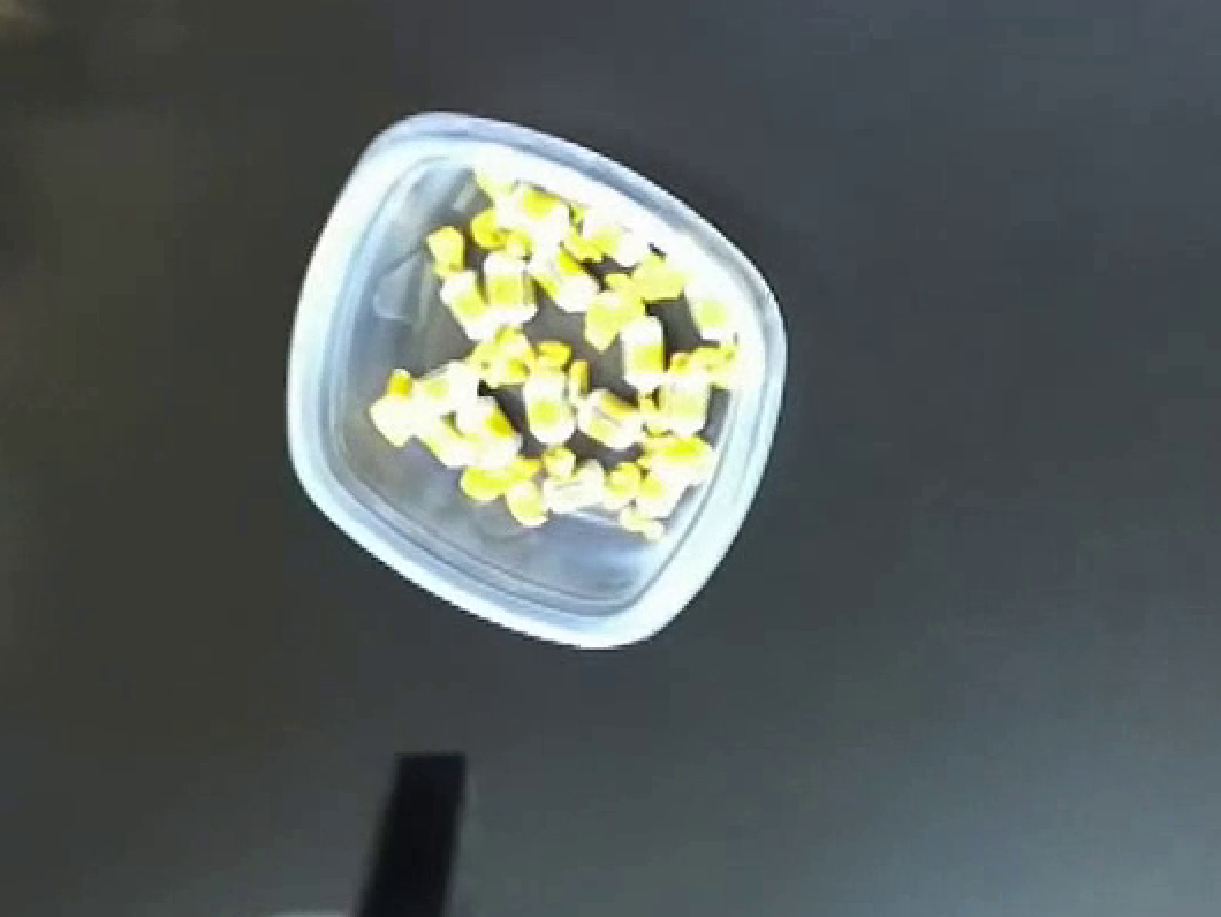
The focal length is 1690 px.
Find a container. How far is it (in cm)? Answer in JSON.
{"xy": [365, 457], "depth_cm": 68.4}
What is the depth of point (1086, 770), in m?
0.653
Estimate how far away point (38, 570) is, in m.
0.800
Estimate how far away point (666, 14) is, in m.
0.582
